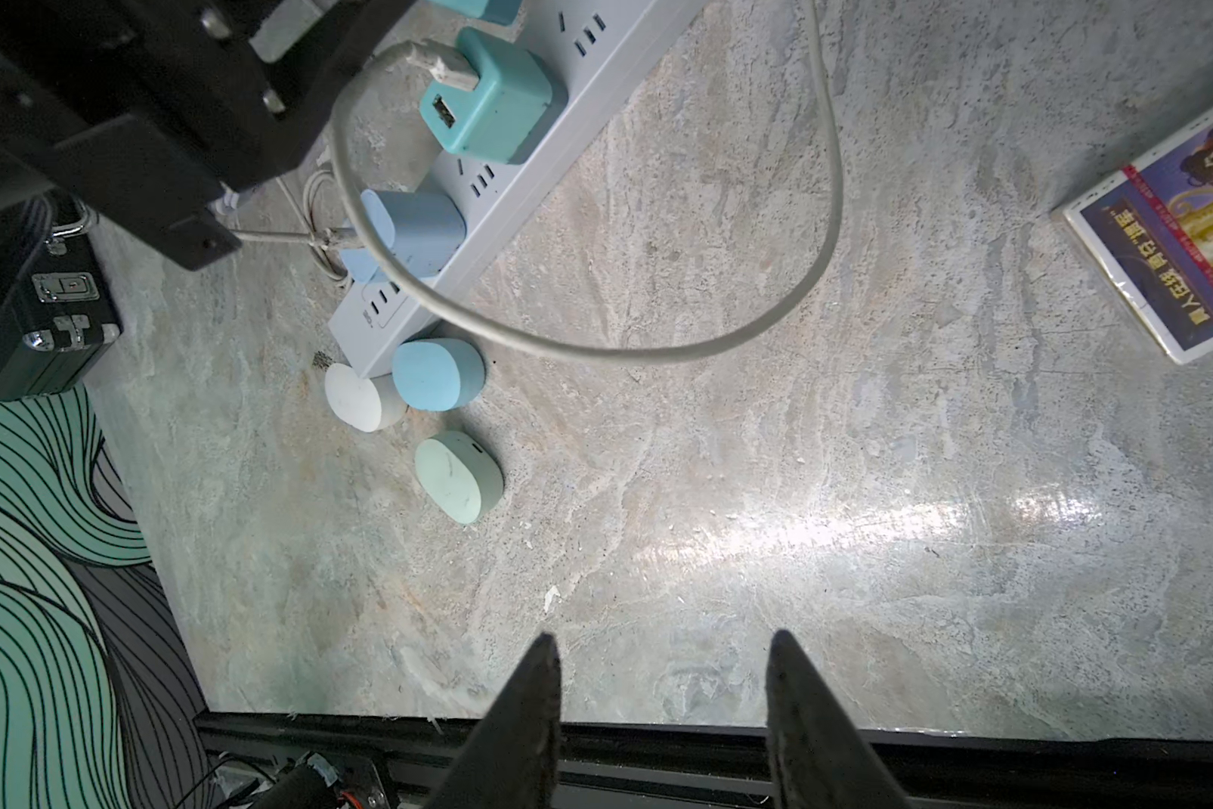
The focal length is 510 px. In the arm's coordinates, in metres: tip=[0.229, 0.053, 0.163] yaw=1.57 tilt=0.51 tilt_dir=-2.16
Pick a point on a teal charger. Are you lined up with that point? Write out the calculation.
Teal charger: at (490, 124)
Spot straight below the gripper: (803, 421)
Gap right in the picture: about -0.123 m
Gap up in the picture: about 0.120 m
Picture right, in the arm's axes = (cos(yaw), sin(yaw)) = (cos(1.57), sin(1.57)) = (0.001, 1.000)
Picture up, in the arm's axes = (-sin(yaw), cos(yaw)) = (-1.000, 0.001)
Move = gap right * picture right + gap up * picture up = -0.123 * (0.001, 1.000) + 0.120 * (-1.000, 0.001) = (-0.120, -0.123) m
New position = tip + move = (0.229, 0.053) + (-0.120, -0.123) = (0.109, -0.070) m
Length of the move = sqrt((-0.120)^2 + (-0.123)^2) = 0.172 m
Lined up (within 0.02 m)? 0.172 >= 0.02, so no
